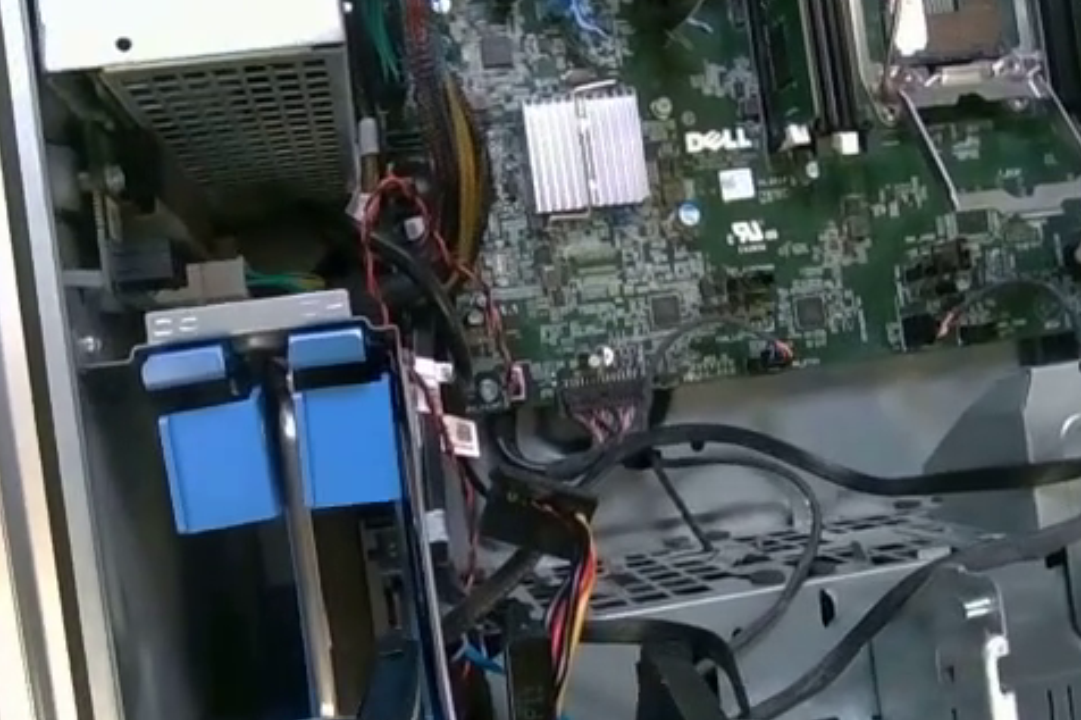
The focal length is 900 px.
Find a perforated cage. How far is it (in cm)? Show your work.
Pixel: (250, 126)
Edge pixels: (159, 139), (351, 122)
Span in pixels = √((351 - 159)² + (139 - 122)²) = 193 px
Actual span ≈ 5.0 cm
Depth = focal length · actual span / span in pixels = 900 · 5.0 / 193 = 23.3 cm
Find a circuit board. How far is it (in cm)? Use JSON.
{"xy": [827, 250], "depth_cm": 35.7}
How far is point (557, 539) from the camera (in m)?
0.20
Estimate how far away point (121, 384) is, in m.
0.20
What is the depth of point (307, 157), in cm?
27.0
